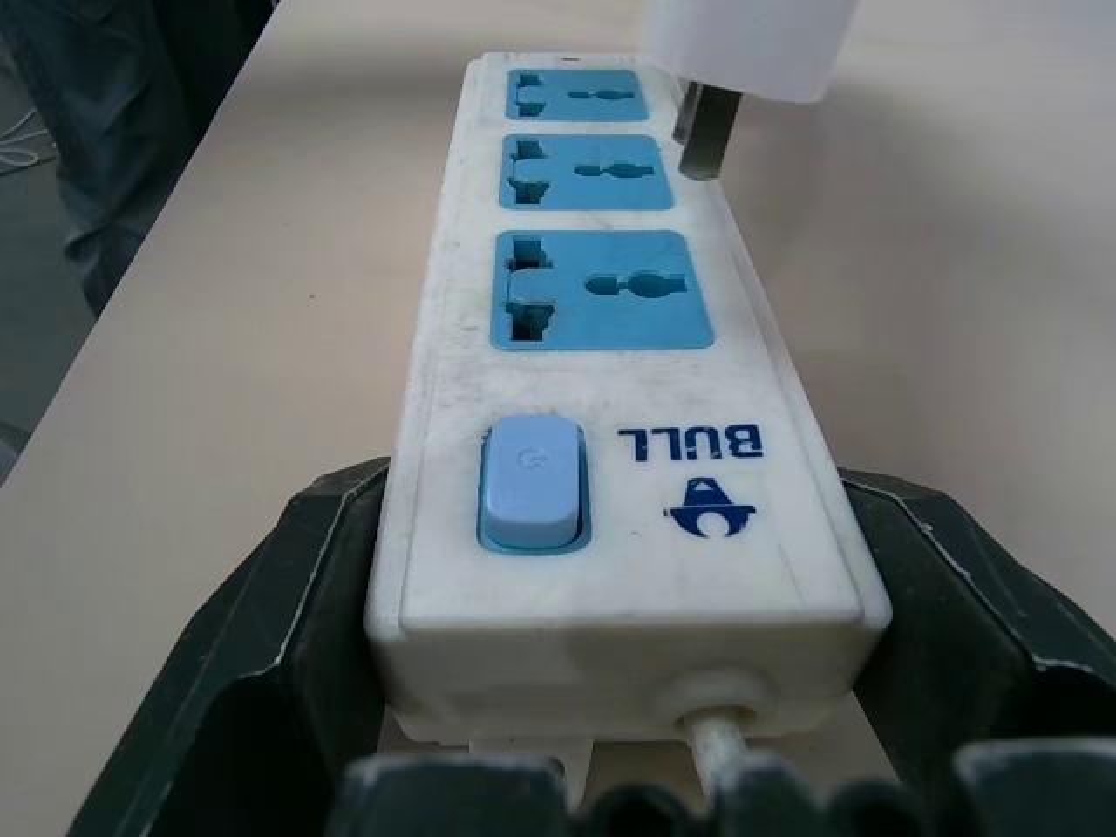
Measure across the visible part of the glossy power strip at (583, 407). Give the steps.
True span ≈ 5.2 cm
Edge pixels: (408, 379), (826, 448)
Span in the image = √((826 − 408)² + (448 − 379)²) = 424 px
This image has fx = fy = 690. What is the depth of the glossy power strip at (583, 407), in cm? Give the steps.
Distance = focal length × true span / span in the image = 690 × 5.2 / 424 = 8.5 cm
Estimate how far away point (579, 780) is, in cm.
8.2
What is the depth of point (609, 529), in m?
0.073
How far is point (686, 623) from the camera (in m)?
0.067
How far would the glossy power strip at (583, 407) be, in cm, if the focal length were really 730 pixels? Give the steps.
Distance = focal length × true span / span in the image = 730 × 5.2 / 424 = 9.0 cm
